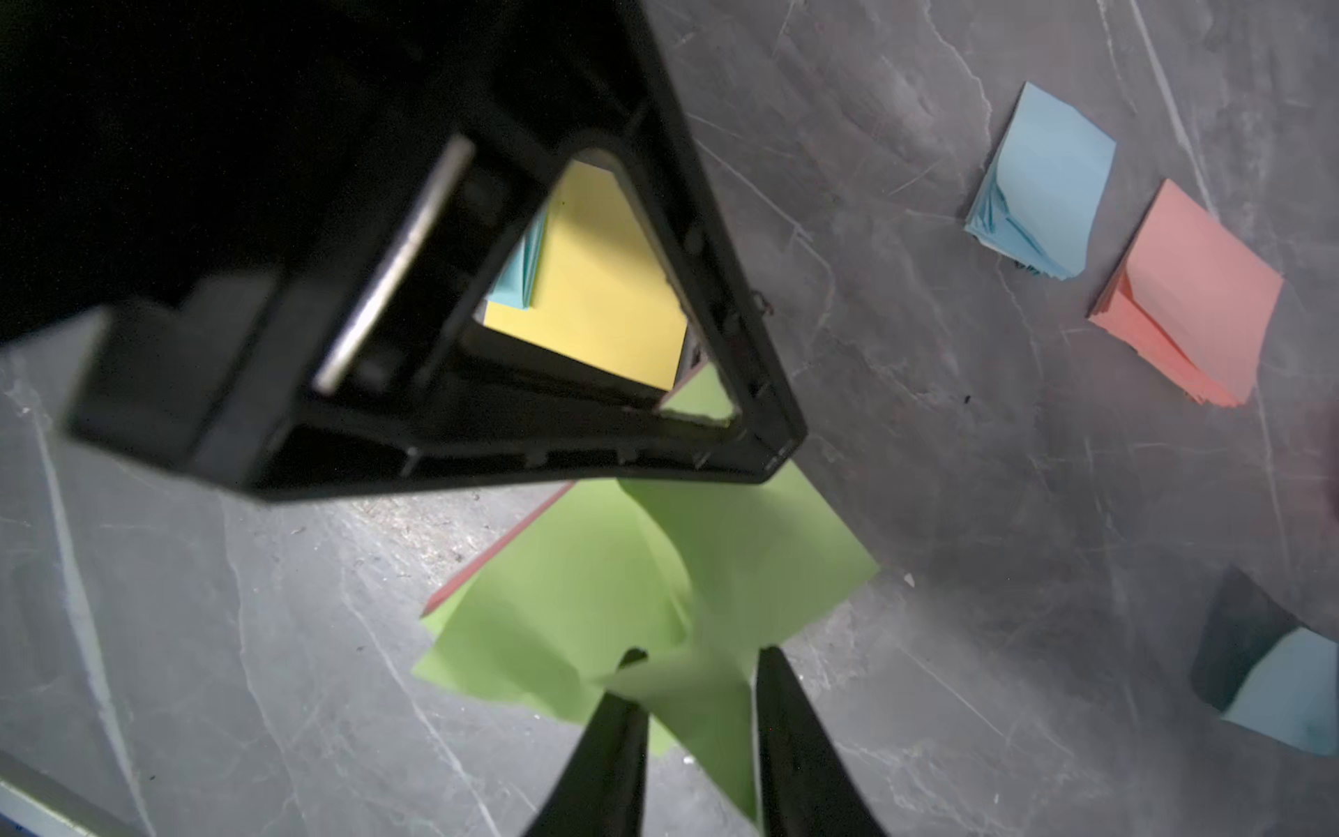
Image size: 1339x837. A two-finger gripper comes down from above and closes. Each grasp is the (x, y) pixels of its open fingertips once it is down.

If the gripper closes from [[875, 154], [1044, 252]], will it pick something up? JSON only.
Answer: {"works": false, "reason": "finger_hits_object"}

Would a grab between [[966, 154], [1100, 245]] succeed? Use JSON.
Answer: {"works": true}

